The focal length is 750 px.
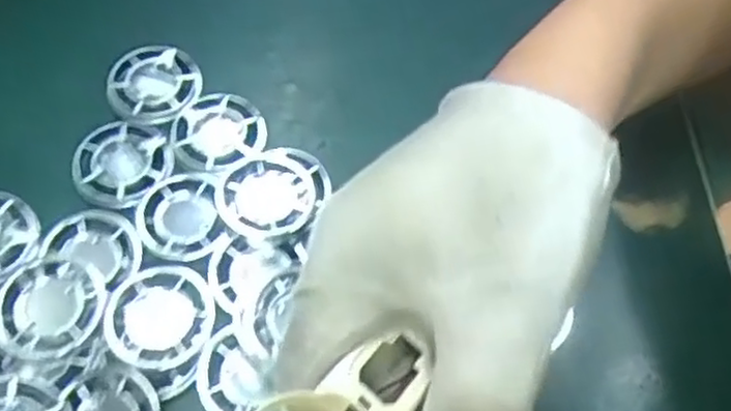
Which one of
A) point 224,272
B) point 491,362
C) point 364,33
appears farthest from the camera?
point 364,33

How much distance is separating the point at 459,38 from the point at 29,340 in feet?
1.069

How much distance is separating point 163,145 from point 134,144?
0.040ft

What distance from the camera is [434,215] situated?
19.8cm

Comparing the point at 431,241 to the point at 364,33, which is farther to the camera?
the point at 364,33

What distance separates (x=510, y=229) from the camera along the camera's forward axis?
0.634ft

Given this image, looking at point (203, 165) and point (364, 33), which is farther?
point (364, 33)

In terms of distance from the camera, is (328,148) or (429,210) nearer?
(429,210)

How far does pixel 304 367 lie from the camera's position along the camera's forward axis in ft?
0.667

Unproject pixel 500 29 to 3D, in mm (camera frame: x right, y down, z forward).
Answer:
(89, -116, 494)

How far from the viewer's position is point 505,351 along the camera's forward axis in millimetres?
188

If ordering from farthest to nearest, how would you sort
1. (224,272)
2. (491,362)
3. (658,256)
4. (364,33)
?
1. (364,33)
2. (658,256)
3. (224,272)
4. (491,362)

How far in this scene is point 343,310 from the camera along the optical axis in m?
0.201

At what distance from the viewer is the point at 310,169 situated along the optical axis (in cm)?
31.0

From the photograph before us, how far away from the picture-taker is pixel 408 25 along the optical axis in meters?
0.472

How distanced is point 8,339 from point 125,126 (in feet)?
0.320

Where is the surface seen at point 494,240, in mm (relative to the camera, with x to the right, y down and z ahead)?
(33, 9, 192)

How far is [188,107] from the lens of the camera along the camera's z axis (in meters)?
0.324

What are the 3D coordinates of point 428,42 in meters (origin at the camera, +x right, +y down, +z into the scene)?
(0.041, -0.106, 0.489)

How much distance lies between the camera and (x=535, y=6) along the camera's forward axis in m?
0.487

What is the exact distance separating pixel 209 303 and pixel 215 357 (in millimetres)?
21

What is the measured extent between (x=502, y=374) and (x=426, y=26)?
0.325 m

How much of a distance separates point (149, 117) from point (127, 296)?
85 mm
